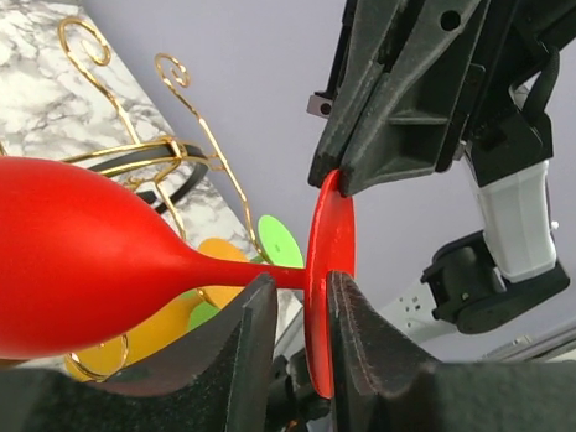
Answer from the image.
When the surface at <507, 135> and the surface at <61, 187> are compared by distance to the camera, the closer is the surface at <61, 187>.
Straight-line distance, the surface at <503, 266> to the surface at <232, 115>: 0.627 m.
Seen from the camera, the surface at <503, 266> lies at a depth of 0.456 m.
The surface at <6, 16> has a depth from the camera of 0.772 m.
The direct distance between the surface at <496, 8> and the surface at <507, 135> works out to 0.134 m.
The camera sees the surface at <232, 115> at a depth of 0.943 m.
